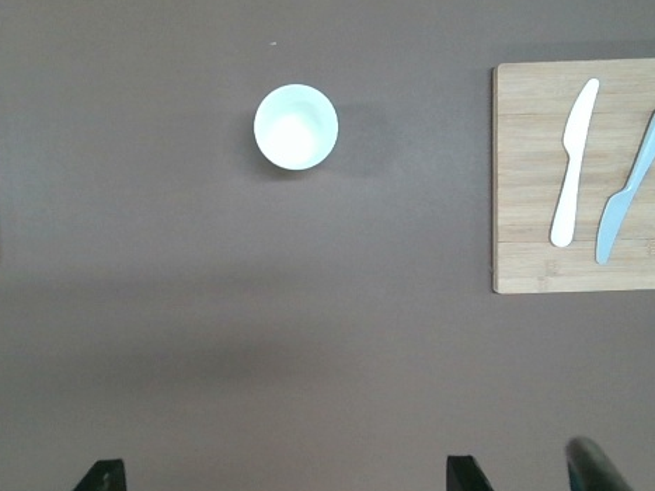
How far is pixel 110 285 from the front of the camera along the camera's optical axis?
589mm

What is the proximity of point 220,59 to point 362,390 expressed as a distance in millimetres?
387

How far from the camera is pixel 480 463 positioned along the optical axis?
604 mm

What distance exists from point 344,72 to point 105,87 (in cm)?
25.2

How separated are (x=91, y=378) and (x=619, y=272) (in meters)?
0.588

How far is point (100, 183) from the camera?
22.88 inches

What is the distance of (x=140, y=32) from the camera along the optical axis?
1.870ft

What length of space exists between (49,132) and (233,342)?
299mm

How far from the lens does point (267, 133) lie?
21.55 inches

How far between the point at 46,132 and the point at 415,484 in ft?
1.839

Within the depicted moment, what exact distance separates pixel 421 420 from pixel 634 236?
0.990 feet

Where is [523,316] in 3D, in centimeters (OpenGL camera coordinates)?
(21.5, -7.8, -59.2)

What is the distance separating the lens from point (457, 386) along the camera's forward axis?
0.598m

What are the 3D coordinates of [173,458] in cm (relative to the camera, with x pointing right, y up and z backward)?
(-17.5, -24.1, -60.3)

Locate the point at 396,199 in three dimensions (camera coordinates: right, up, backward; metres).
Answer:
(0.073, 0.048, -0.583)

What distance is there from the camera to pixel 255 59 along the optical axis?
573 millimetres

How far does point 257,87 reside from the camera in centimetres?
57.5

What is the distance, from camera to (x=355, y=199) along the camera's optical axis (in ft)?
1.914
